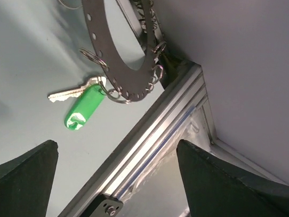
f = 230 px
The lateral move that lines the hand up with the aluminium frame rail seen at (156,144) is 5.7 centimeters to the right.
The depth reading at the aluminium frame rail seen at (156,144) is 33.9 centimeters.
